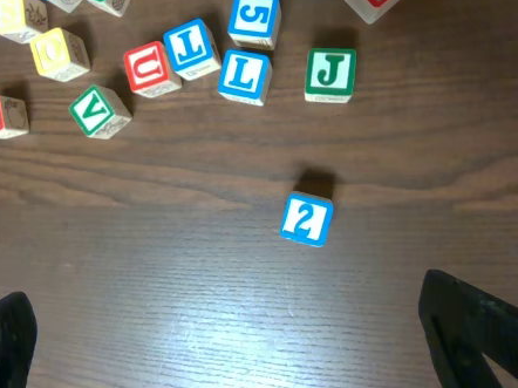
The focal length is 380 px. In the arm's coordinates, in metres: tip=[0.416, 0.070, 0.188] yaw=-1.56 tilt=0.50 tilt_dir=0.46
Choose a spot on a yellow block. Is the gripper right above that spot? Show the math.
Yellow block: pixel (49, 48)
Where the gripper would land: (277, 227)
Offset right in the image ≈ -0.171 m
Offset up in the image ≈ 0.137 m
Image right, in the arm's axes = (cos(yaw), sin(yaw)) = (cos(-1.56), sin(-1.56)) = (0.011, -1.000)
Image up, in the arm's axes = (-sin(yaw), cos(yaw)) = (1.000, 0.011)
Move = offset right × image right + offset up × image up = -0.171 × (0.011, -1.000) + 0.137 × (1.000, 0.011) = (0.135, 0.173) m
New position = tip + move = (0.416, 0.070) + (0.135, 0.173) = (0.551, 0.243) m
Length of the move = √(0.135² + 0.173²) = 0.219 m
Lined up (within 0.02 m)? 0.219 ≥ 0.02, so no
